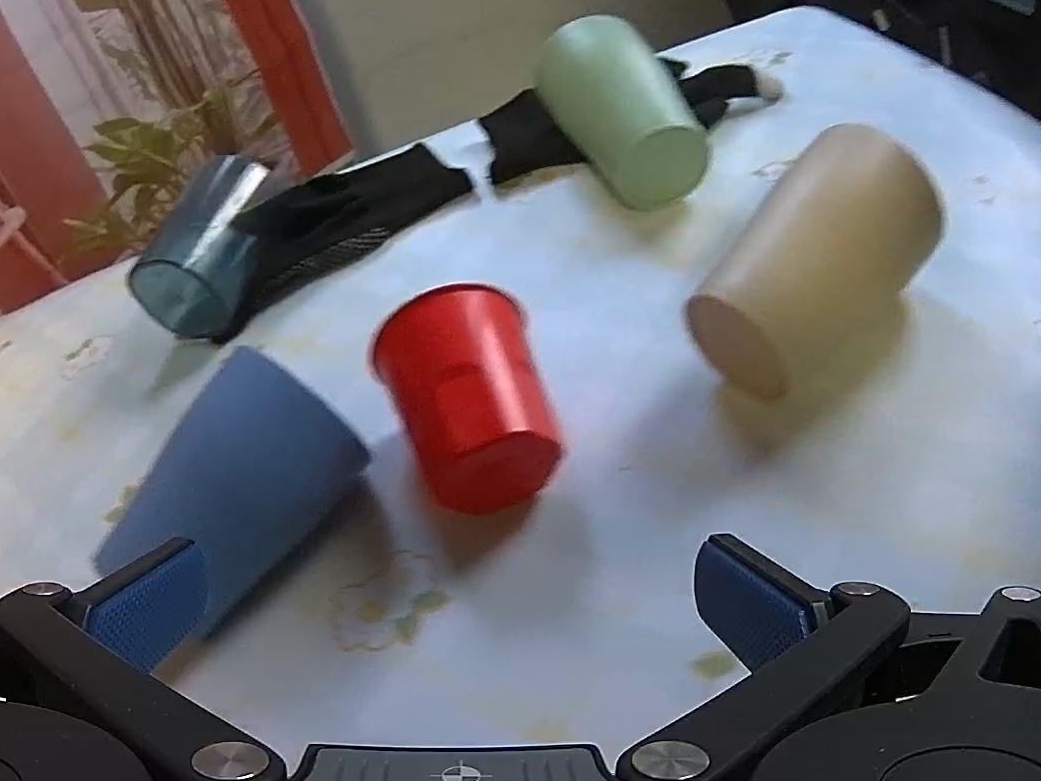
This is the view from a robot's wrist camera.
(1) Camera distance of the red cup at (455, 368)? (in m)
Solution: Looks like 0.258 metres.
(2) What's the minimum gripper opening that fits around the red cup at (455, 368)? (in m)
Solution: Around 0.050 metres, I'd say.
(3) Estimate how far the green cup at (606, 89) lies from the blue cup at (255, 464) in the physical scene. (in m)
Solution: Estimated: 0.251 metres.
